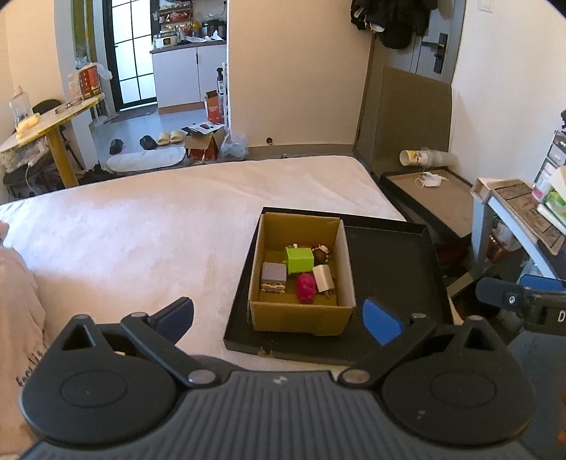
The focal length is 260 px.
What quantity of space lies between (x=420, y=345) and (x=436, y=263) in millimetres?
536

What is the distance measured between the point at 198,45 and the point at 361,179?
7.881ft

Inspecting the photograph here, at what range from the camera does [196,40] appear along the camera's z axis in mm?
2021

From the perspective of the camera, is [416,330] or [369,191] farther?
[369,191]

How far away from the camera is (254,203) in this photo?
2.261 ft

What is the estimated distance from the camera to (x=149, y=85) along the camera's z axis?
8.441 feet

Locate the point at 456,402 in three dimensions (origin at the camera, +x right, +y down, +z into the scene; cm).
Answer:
(4.1, 3.8, 4.2)

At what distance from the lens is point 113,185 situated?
734 mm

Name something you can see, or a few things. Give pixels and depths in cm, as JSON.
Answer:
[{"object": "green block", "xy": [300, 260], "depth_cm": 47.0}, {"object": "bed", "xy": [142, 230], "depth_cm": 59.4}, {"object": "cardboard box", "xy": [301, 315], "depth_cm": 36.8}, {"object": "black tray", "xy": [389, 255], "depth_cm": 55.9}]

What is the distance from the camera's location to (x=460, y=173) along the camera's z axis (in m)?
0.922

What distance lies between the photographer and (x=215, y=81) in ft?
7.722

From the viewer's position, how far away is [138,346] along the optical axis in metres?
0.071

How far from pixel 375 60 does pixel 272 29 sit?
0.691m

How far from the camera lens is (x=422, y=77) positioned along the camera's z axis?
78.3 centimetres

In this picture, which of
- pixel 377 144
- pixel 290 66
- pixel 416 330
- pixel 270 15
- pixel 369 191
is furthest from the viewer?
pixel 290 66

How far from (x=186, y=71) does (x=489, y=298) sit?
293.8 centimetres

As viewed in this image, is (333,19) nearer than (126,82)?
Yes

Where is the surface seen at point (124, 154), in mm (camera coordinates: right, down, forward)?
(-1271, -687, 1812)
